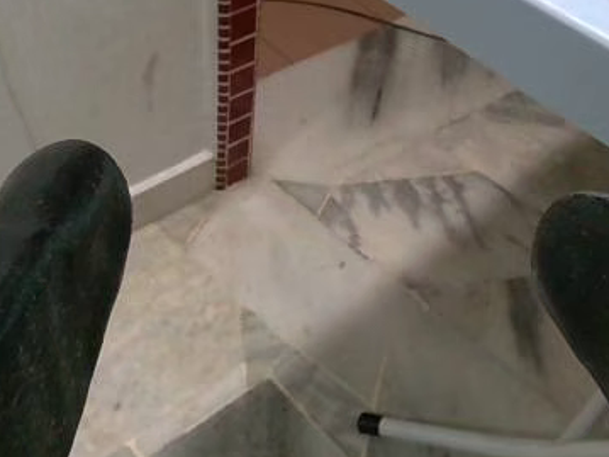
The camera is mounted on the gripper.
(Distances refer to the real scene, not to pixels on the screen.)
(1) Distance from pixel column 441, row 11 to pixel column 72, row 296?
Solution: Approx. 0.278 m.
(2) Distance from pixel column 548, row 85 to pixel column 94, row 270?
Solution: Approx. 0.255 m.
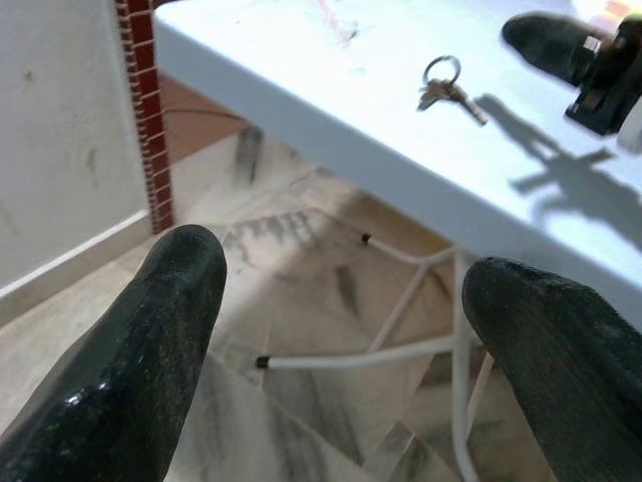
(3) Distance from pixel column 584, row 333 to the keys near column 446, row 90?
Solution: Approx. 0.286 m.
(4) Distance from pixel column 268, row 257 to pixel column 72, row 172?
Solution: Approx. 0.465 m.
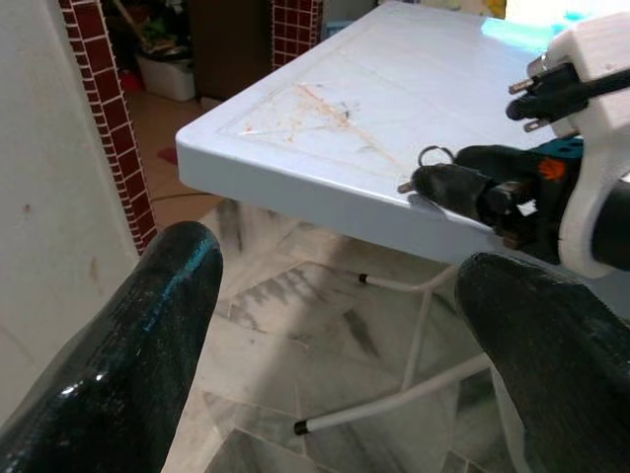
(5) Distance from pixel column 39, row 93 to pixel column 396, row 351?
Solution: Approx. 0.888 m.
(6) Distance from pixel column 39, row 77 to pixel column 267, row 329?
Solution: Approx. 0.696 m.
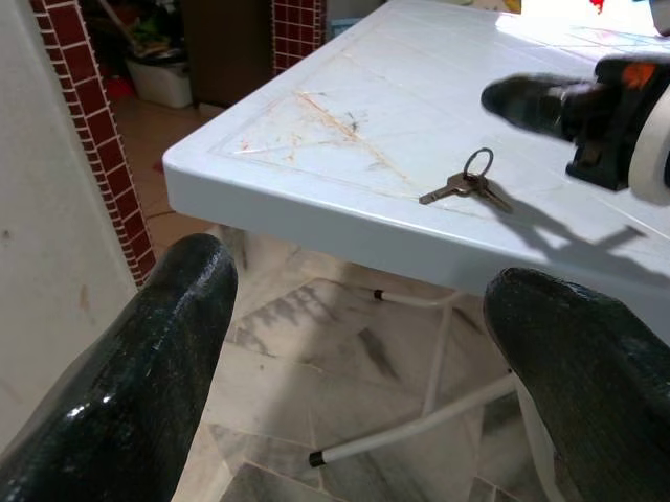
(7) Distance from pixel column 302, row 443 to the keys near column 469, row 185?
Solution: Approx. 0.731 m.
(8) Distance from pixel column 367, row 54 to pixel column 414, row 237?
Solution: Approx. 0.373 m.
